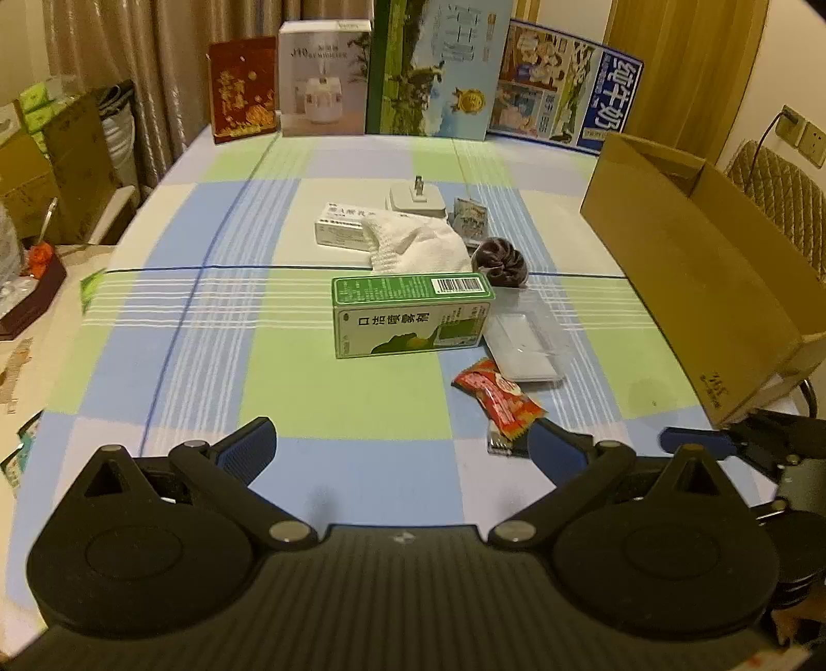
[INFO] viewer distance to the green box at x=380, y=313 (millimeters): 260
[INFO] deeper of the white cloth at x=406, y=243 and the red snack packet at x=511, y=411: white cloth
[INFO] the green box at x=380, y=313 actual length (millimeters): 112
